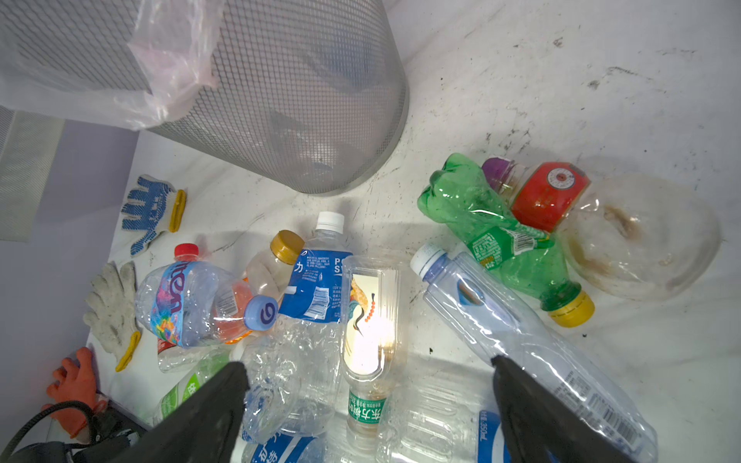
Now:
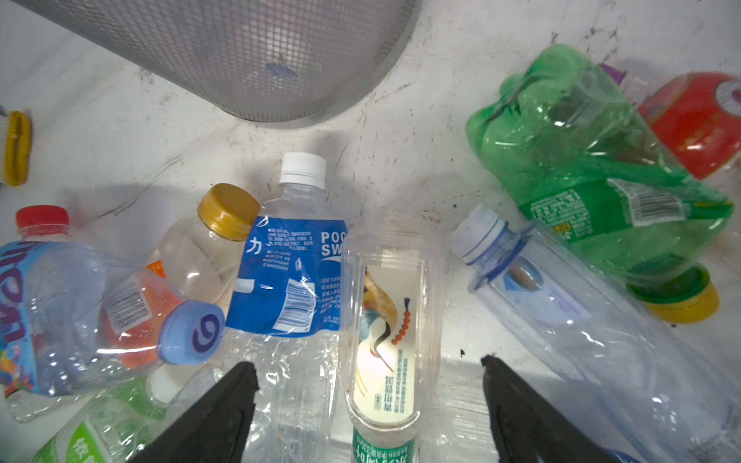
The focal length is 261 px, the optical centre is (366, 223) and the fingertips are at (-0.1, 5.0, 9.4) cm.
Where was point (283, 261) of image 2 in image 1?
[314, 276]
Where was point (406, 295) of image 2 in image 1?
[373, 292]
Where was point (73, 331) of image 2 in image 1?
[201, 310]
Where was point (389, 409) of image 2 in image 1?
[364, 365]
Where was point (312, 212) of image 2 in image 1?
[334, 247]
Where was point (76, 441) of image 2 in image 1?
[189, 385]
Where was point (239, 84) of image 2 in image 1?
[298, 173]
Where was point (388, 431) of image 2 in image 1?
[364, 382]
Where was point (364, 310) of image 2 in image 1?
[350, 300]
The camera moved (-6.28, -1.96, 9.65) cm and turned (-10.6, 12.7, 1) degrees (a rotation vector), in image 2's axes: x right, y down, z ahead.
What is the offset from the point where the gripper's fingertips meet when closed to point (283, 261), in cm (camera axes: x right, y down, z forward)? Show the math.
Same point in image 1: (314, 276)
Lens distortion: small
Without the rotation = (314, 276) rotated by (10.6, -12.7, -1) degrees = (252, 230)
Shift in x = 252 − 283 = -31 px
Pixels from centre = 252 − 366 = -114 px
Depth = (focal length × move right − pixels from centre × move ahead) / shift = (261 × (-6.28) − (-114) × 9.65) / (-31) = (-1639.08 − (-1100.1)) / (-31) = -538.98 / (-31) = 17.4 cm
Right of the camera = (x − centre x) × depth / focal length = (283 − 366) × 17.4 / 261 = -5.5 cm
Down from the camera = (y − centre y) × depth / focal length = (261 − 223) × 17.4 / 261 = 2.5 cm
Offset = (right, down, depth) − fingertips = (-5.5, 2.5, 17.4) − (-0.1, 5.0, 9.4) = (-5.4, -2.5, 8.0) cm
If I closed now, would that point be between the fingertips? no
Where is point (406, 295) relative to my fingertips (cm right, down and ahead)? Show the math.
Same point in image 1: (373, 292)
Lens distortion: small
Without the rotation = (373, 292) rotated by (10.6, -12.7, -1) degrees = (316, 243)
Shift in x = 316 − 406 = -90 px
Pixels from centre = 316 − 366 = -50 px
Depth = (focal length × move right − pixels from centre × move ahead) / shift = (261 × (-6.28) − (-50) × 9.65) / (-90) = (-1639.08 − (-482.5)) / (-90) = -1156.58 / (-90) = 12.9 cm
Right of the camera ≈ 2.0 cm
Down from the camera ≈ 3.3 cm
Offset = (right, down, depth) − fingertips = (2.0, 3.3, 12.9) − (-0.1, 5.0, 9.4) = (2.1, -1.7, 3.5) cm
If I closed now, would that point be between the fingertips? no
